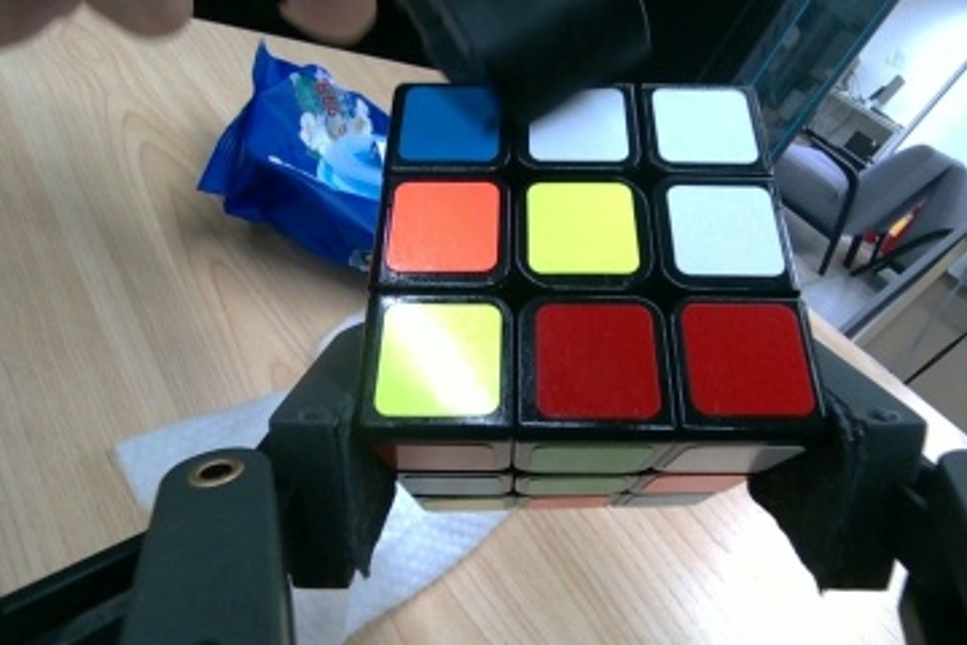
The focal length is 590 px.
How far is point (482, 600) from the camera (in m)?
0.177
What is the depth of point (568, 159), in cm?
8.4
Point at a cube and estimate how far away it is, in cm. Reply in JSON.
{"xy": [584, 229], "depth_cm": 8.0}
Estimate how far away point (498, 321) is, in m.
0.075
